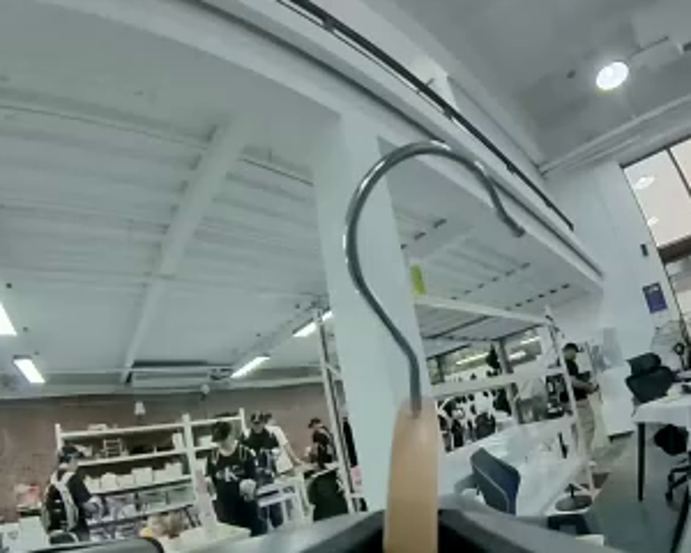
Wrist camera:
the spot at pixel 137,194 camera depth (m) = 2.25
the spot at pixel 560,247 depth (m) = 3.51
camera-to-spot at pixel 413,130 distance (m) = 2.04
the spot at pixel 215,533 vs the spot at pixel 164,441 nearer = spot at pixel 215,533
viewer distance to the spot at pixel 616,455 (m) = 2.95
